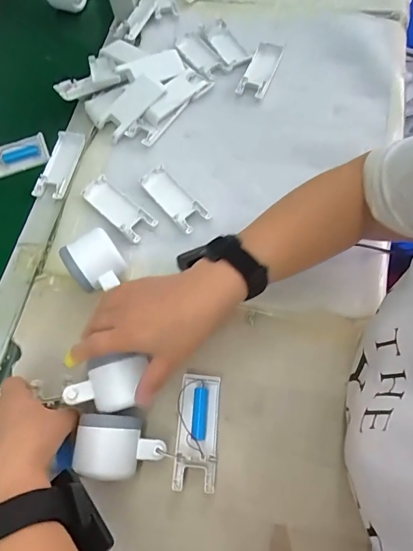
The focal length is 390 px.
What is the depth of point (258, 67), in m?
0.560
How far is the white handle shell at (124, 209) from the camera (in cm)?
48.6
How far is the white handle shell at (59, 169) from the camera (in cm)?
53.6
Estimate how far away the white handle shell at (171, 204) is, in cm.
50.1
